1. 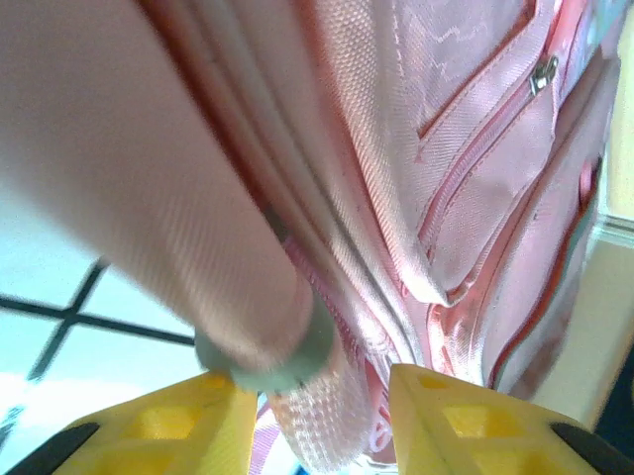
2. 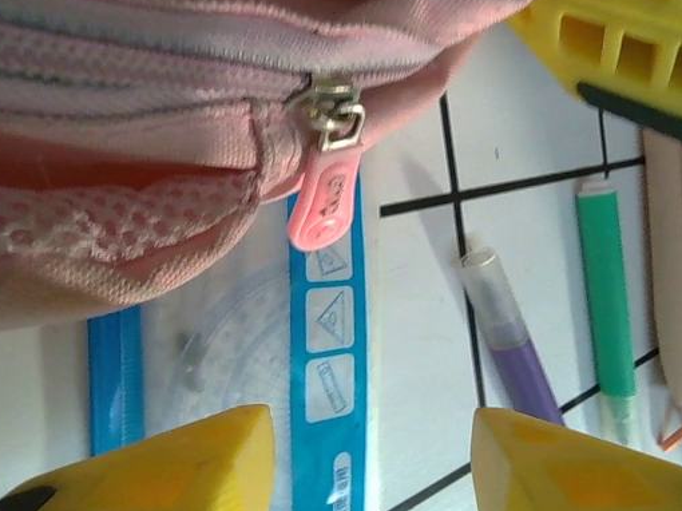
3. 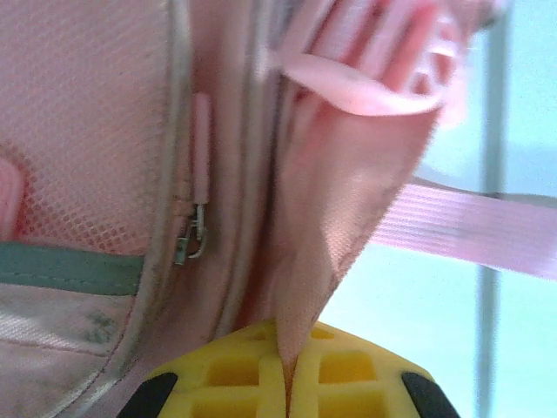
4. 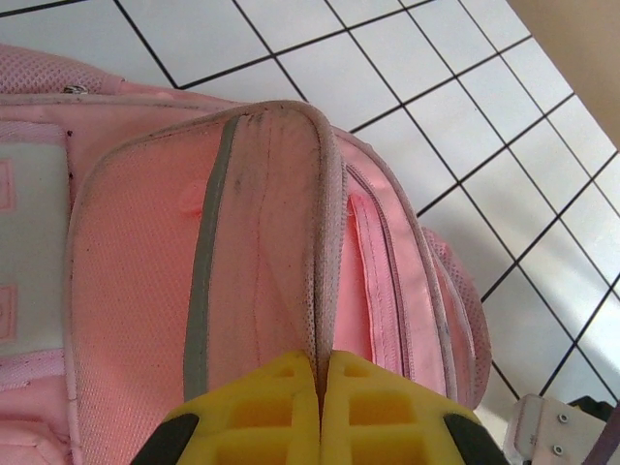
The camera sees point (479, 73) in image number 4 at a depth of 18.3 inches.
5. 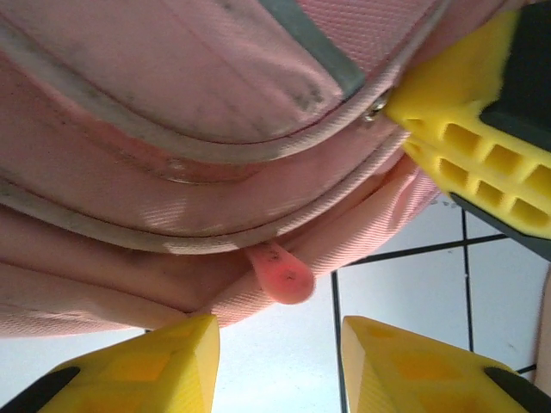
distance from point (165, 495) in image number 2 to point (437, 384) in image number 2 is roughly 5.2 inches
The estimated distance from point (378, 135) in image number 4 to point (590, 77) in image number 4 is 16.2 inches.
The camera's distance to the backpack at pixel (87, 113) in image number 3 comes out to 4.3 inches.
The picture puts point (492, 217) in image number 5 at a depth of 4.4 inches.
